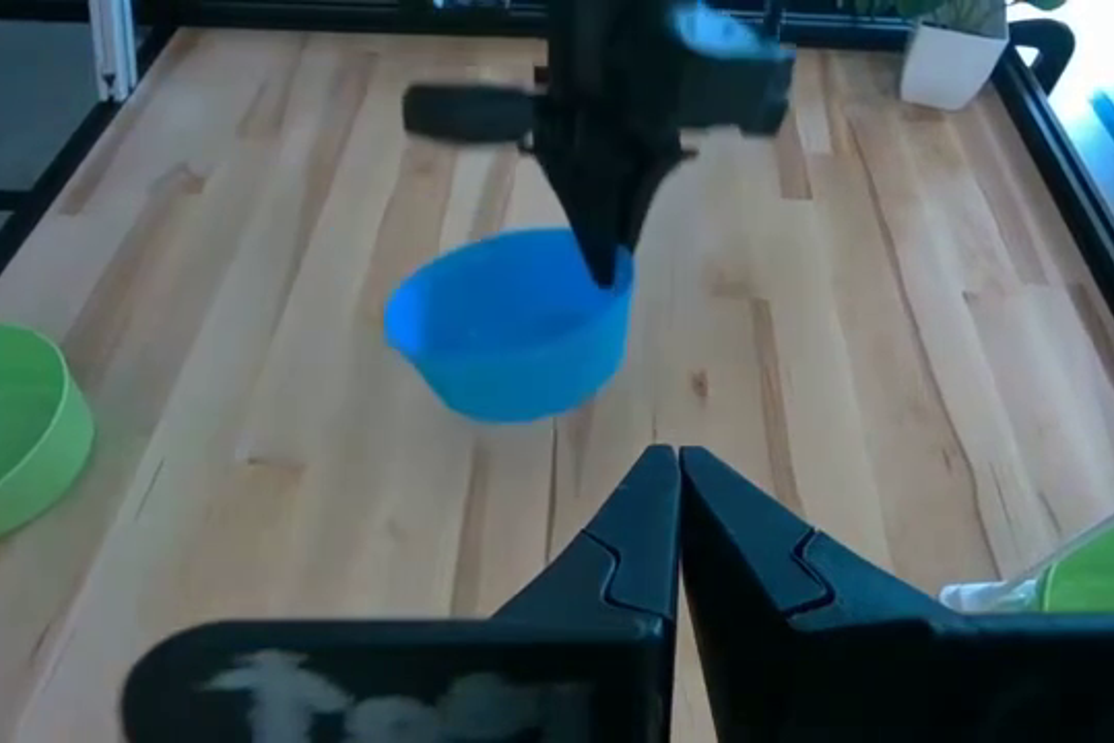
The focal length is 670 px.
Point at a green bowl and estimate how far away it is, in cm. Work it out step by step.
Position in the image: (27, 360)
Edge pixels: (33, 331), (33, 519)
Size in the image = 519 - 331 = 188 px
Physical size ≈ 9.9 cm
Depth = focal length * physical size / size in the image = 670 * 9.9 / 188 = 35.3 cm
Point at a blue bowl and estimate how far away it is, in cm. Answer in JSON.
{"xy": [504, 322], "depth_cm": 35.6}
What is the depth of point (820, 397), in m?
0.394
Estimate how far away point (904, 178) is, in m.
0.508
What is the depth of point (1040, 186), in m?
0.509
